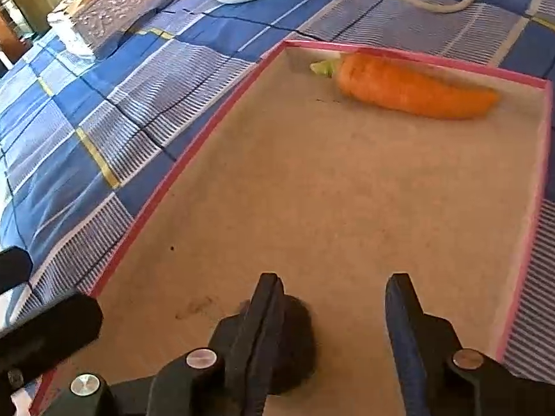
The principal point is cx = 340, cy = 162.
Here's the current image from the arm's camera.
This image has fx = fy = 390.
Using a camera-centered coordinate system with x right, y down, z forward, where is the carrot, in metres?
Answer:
(0.025, -0.060, 0.234)
